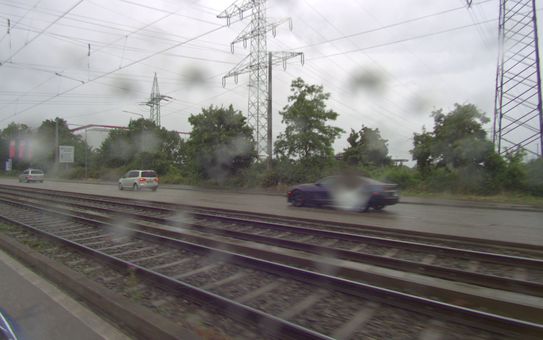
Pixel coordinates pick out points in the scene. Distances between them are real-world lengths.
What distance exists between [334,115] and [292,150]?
5.26 m

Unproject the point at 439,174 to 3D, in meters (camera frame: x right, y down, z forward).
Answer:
(12.20, 0.32, 23.86)

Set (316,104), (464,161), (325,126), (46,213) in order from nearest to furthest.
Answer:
(46,213) → (464,161) → (325,126) → (316,104)

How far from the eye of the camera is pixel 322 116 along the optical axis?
27.1m

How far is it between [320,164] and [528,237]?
61.3 ft

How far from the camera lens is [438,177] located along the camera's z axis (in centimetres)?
2143

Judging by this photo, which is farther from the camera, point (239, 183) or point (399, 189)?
point (239, 183)

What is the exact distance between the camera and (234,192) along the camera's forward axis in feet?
81.6

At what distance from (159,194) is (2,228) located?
14.3m

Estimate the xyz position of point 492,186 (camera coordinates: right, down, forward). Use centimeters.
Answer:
(1252, 89, 1872)

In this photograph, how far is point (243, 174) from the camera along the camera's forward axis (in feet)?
94.5

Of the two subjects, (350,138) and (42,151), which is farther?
(42,151)

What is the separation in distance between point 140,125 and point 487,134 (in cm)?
5111

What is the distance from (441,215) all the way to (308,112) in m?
16.6

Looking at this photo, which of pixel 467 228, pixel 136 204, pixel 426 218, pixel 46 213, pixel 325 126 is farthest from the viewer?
pixel 325 126

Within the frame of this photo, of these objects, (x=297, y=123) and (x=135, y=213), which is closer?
(x=135, y=213)

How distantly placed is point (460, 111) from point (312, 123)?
10.8m

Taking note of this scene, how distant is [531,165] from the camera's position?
18986mm

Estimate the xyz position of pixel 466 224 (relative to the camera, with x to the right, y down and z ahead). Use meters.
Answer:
(5.72, 1.56, 9.70)

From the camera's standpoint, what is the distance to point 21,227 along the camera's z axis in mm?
8185

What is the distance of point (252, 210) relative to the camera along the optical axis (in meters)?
12.7

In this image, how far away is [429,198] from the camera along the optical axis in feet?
35.8

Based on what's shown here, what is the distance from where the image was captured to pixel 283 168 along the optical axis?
27379 mm
